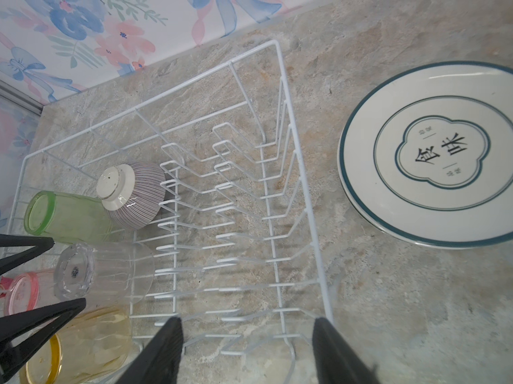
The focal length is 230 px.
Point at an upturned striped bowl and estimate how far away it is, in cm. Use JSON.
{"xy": [135, 195], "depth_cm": 33.0}
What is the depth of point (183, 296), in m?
0.332
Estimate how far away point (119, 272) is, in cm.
30.2
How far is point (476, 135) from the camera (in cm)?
22.3
